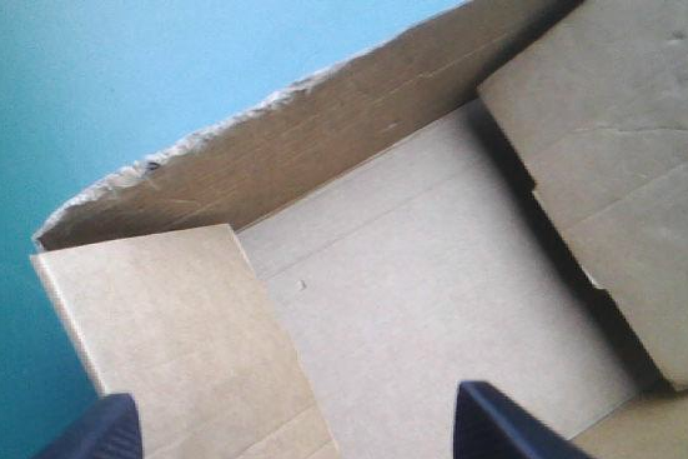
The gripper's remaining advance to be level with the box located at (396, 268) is 202 millimetres.
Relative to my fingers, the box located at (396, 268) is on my right.
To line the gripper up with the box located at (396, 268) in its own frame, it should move 56 millimetres to the right and 42 millimetres down.
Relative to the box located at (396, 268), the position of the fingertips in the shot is lower.
